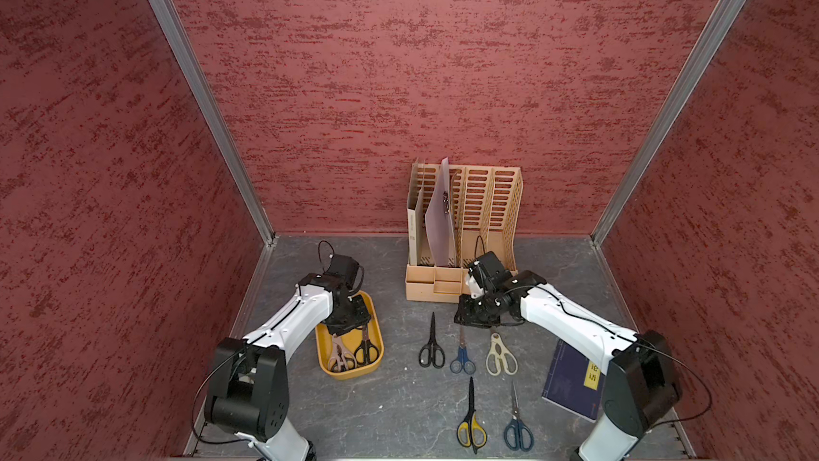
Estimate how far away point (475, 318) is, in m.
0.776
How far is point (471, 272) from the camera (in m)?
0.733
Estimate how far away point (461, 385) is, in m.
0.897
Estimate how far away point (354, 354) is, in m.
0.937
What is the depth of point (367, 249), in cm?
120.2
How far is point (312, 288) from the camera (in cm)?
63.4
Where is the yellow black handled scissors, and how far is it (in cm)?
(470, 433), 81.4 cm
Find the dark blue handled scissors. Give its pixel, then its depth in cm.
(516, 434), 81.4 cm
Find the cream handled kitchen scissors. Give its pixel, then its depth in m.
(500, 357), 0.933 m
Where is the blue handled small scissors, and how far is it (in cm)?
(463, 361), 93.3 cm
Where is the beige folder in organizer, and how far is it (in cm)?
(414, 246), 96.2 cm
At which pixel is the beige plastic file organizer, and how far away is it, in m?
(439, 247), 1.070 m
